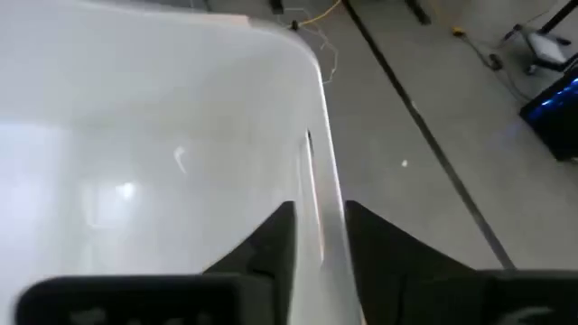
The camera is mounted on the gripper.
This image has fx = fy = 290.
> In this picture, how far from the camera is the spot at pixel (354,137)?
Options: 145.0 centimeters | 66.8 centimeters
145.0 centimeters
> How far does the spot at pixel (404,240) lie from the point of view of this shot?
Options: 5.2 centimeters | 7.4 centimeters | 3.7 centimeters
7.4 centimeters
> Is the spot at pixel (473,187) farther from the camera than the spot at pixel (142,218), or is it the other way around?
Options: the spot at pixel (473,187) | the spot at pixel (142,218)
the spot at pixel (473,187)
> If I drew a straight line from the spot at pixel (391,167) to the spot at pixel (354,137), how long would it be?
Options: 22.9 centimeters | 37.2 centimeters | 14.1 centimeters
22.9 centimeters
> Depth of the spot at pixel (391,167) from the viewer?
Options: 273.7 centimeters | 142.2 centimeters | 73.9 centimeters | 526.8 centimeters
142.2 centimeters
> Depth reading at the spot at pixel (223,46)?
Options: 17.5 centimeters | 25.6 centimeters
17.5 centimeters
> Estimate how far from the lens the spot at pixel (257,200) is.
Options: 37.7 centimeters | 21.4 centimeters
21.4 centimeters
